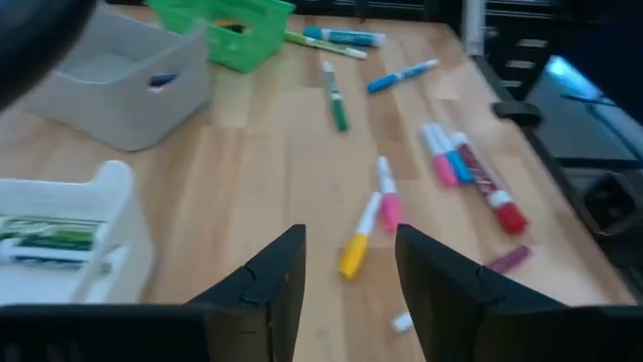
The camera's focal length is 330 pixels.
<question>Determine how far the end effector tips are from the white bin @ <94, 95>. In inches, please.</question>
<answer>About 10.0 inches</answer>
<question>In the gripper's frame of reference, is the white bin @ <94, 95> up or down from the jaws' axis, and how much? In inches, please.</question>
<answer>1.4 inches up</answer>
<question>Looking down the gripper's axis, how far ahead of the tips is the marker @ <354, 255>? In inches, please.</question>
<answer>About 4.7 inches</answer>
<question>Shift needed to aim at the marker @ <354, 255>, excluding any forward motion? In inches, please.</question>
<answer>0.5 inches right, then 3.2 inches down</answer>
